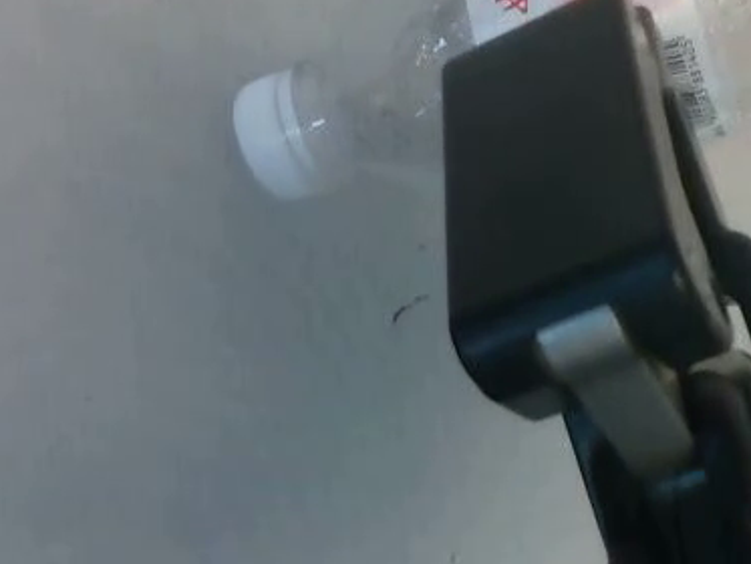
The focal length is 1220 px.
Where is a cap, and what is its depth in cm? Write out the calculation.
Location: (268, 131)
Edge pixels: (256, 78), (294, 197)
Span in pixels = √((294 − 256)² + (197 − 78)²) = 125 px
Actual span ≈ 3.1 cm
Distance = focal length × actual span ÷ span in pixels = 1220 × 3.1 ÷ 125 = 30.3 cm
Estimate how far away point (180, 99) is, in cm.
34.4
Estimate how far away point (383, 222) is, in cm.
37.2
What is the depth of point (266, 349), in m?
0.406
